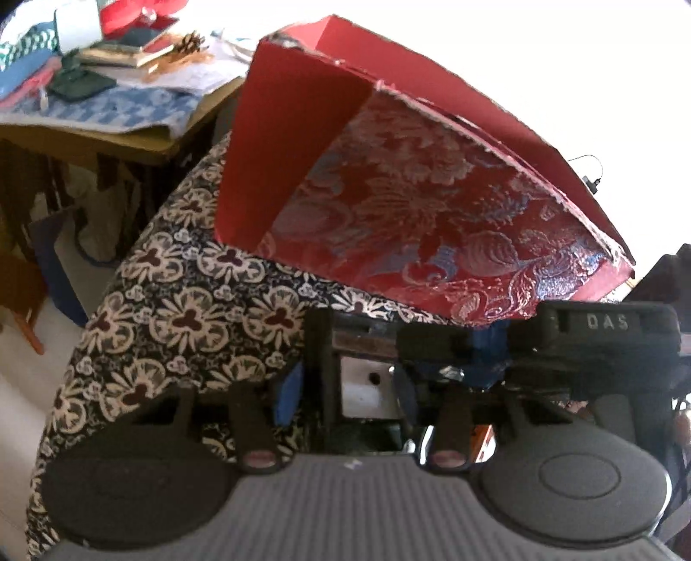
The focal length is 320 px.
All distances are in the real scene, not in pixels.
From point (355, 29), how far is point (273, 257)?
0.221 meters

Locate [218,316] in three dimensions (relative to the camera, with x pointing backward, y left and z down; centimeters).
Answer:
(-16.3, 7.4, 1.6)

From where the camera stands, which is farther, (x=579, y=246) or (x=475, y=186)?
(x=579, y=246)

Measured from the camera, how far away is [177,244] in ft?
0.572

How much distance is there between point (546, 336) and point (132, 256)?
0.700 feet

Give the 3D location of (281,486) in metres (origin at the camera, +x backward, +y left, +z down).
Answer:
(-0.051, 0.014, 0.038)

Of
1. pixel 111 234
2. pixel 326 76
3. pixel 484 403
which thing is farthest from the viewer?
pixel 111 234

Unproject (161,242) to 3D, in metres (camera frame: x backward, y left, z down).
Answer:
(-0.170, 0.119, -0.028)

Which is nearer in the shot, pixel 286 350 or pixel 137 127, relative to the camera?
pixel 286 350

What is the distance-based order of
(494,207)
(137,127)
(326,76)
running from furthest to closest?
1. (137,127)
2. (494,207)
3. (326,76)

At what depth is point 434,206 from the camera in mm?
155

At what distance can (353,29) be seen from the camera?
22.0cm

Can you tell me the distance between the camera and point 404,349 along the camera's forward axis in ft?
0.446

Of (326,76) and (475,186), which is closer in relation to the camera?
(326,76)

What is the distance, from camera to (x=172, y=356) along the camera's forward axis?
0.457ft

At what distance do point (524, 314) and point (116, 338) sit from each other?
10.73 inches

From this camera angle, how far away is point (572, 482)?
0.043m

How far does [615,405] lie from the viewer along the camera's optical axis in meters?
0.113

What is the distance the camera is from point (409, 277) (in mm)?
201

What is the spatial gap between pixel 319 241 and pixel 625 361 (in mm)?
169

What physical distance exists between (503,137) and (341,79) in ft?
0.859

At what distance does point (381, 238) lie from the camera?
0.176 m

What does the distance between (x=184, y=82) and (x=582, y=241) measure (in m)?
0.427
